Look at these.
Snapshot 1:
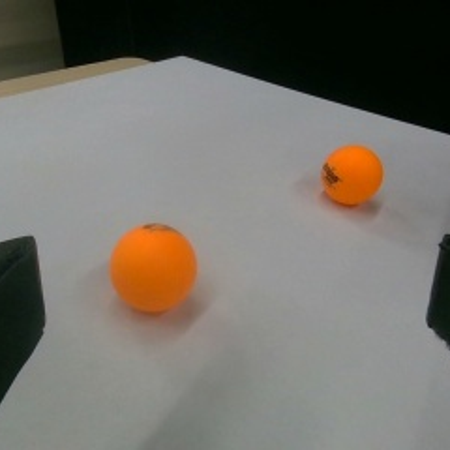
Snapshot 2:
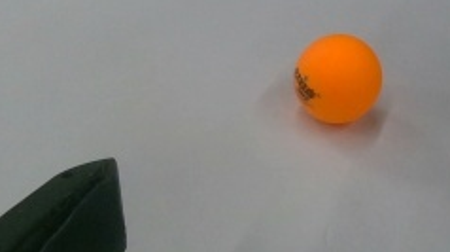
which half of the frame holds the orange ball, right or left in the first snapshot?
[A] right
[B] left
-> B
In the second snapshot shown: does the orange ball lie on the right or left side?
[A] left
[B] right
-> B
